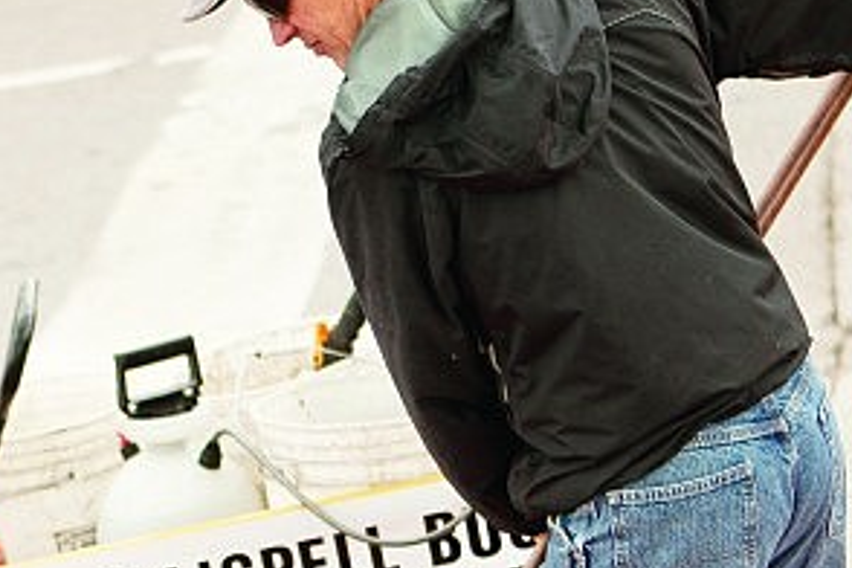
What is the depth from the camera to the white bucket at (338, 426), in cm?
439.8
